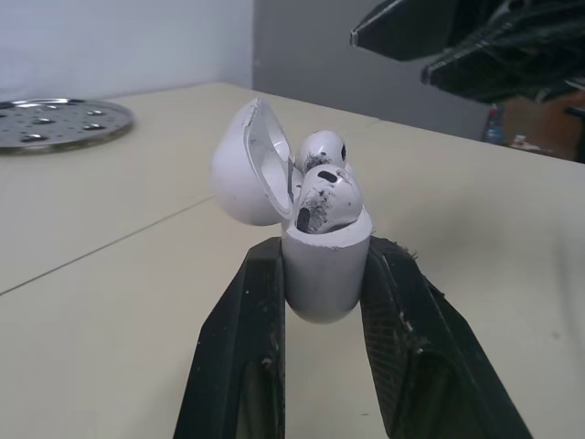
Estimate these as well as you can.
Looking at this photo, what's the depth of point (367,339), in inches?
Somewhere near 3.1 in.

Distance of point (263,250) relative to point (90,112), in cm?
roughly 47.5 cm

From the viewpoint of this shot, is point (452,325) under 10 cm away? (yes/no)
Yes.

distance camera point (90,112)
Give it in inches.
Around 17.9 in.

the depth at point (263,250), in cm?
Around 8.2 cm.

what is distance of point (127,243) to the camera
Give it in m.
0.226 m or so.

